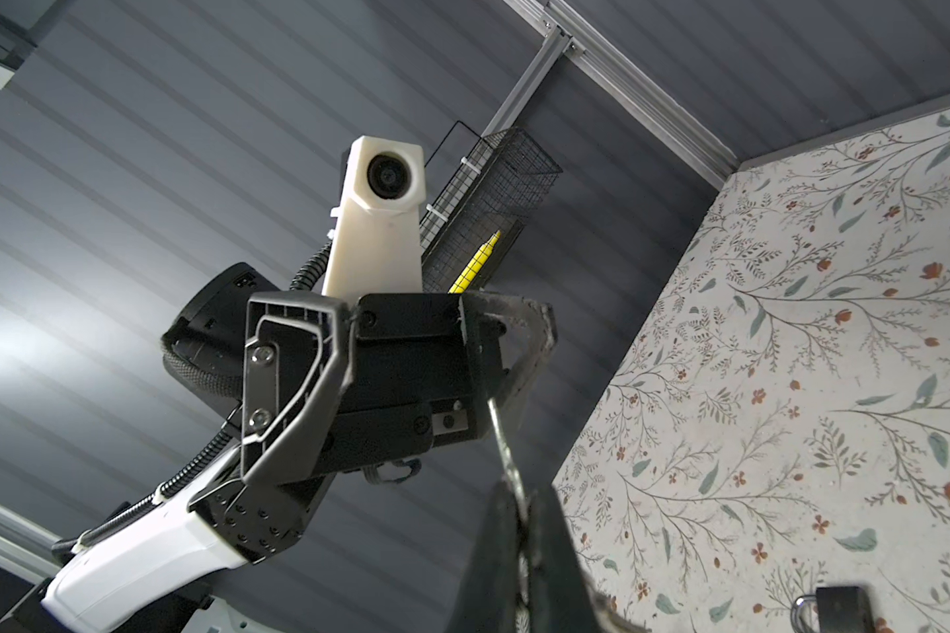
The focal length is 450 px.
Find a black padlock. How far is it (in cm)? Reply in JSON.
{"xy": [841, 617], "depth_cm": 27.7}
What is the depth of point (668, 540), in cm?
43.7
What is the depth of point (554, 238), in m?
0.761
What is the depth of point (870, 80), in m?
0.529
